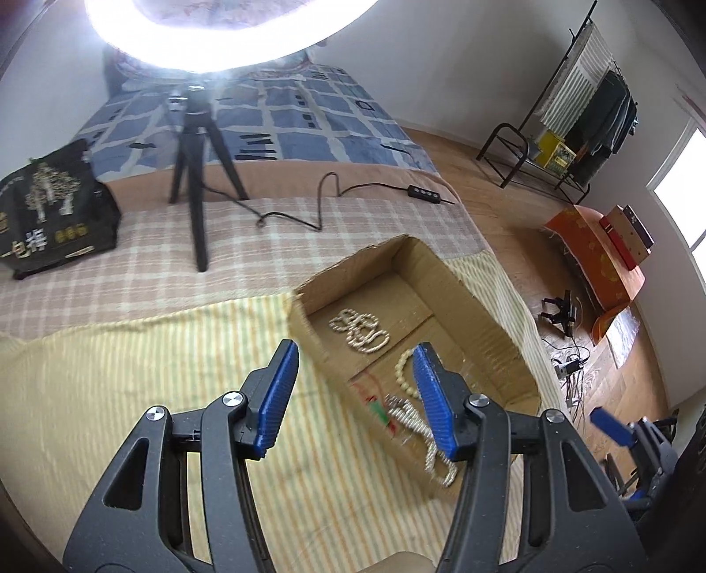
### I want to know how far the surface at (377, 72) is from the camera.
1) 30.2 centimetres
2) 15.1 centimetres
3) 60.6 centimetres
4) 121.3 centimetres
4

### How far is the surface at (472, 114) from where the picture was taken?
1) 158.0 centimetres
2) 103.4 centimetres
1

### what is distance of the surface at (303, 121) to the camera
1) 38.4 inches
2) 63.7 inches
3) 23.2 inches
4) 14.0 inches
3

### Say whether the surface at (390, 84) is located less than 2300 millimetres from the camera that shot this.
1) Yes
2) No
1

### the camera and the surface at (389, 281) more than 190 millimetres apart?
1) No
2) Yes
2

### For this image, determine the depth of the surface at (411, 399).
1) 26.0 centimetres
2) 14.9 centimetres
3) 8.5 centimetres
1

